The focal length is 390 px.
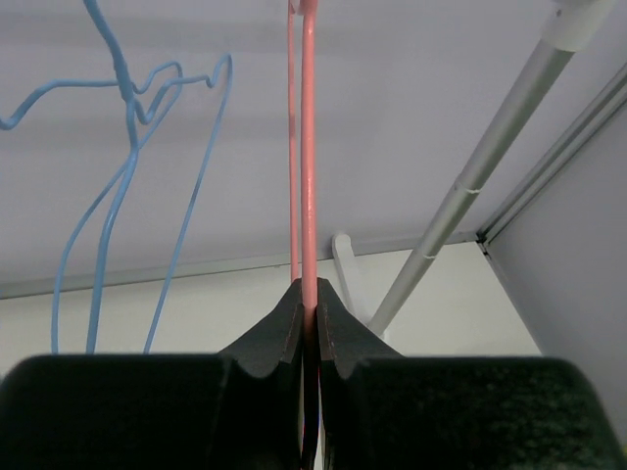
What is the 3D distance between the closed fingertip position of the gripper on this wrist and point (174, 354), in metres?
0.12

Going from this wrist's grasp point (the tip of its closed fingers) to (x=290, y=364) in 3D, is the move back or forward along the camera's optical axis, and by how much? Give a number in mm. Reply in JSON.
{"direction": "back", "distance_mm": 79}

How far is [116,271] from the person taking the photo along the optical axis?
57.6cm

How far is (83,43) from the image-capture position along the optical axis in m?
0.33

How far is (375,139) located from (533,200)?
0.38m

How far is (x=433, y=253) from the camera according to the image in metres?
0.38

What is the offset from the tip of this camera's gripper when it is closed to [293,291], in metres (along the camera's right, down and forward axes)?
(-0.006, -0.001, -0.023)

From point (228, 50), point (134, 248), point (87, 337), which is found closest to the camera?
point (228, 50)

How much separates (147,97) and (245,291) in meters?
0.32

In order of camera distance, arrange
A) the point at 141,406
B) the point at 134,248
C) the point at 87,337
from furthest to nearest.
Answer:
the point at 134,248, the point at 87,337, the point at 141,406

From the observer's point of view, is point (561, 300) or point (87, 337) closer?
point (87, 337)

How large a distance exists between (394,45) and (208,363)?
0.44 m

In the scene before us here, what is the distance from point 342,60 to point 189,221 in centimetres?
29.8

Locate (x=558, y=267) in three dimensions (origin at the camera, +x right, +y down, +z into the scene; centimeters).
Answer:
(42.5, 4.7, 66.5)

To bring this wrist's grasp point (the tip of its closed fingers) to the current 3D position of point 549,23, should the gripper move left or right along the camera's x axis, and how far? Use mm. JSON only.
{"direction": "right", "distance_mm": 129}

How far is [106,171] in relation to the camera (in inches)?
17.22

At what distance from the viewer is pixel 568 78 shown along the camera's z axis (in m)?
0.51

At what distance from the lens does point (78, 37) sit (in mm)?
321

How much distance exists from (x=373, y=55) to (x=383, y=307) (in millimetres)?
298

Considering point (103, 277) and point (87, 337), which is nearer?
point (87, 337)

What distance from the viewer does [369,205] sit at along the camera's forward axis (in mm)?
628

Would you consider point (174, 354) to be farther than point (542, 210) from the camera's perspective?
No

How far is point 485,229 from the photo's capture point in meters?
0.80

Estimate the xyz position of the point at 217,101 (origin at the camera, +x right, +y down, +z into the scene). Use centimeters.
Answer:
(-10.3, -14.8, 40.4)

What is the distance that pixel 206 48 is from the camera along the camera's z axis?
35.7 centimetres

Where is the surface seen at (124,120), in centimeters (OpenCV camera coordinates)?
(-19.7, -12.4, 39.3)

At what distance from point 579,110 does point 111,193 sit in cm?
67.0
